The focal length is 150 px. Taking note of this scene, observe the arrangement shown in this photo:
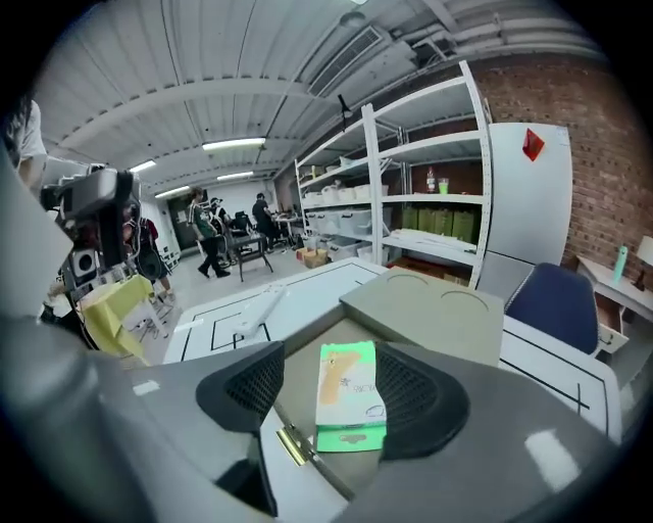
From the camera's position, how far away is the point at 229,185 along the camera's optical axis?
4.86 meters

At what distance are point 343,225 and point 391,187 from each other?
2.801 ft

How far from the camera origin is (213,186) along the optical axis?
15.333ft

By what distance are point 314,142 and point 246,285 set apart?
3330 mm

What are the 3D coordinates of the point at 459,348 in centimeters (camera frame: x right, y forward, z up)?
(15.7, 13.5, -9.9)

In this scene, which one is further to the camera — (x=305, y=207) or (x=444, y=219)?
(x=305, y=207)

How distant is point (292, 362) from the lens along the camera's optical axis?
20.2 cm

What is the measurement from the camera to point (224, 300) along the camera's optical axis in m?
0.38

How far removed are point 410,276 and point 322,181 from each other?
2532 mm

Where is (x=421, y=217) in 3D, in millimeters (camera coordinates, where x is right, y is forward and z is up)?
(920, 1321, 461)

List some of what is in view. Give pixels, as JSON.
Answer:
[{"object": "package", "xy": [349, 395]}, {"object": "brass latch", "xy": [291, 445]}]

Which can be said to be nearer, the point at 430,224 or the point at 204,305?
the point at 204,305

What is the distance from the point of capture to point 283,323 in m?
0.29

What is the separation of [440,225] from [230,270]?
3443mm

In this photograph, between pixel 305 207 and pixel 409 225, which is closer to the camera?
pixel 409 225

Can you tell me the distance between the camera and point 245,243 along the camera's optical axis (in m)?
2.28

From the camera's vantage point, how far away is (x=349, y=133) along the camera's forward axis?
1.44m

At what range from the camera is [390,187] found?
1.86 m
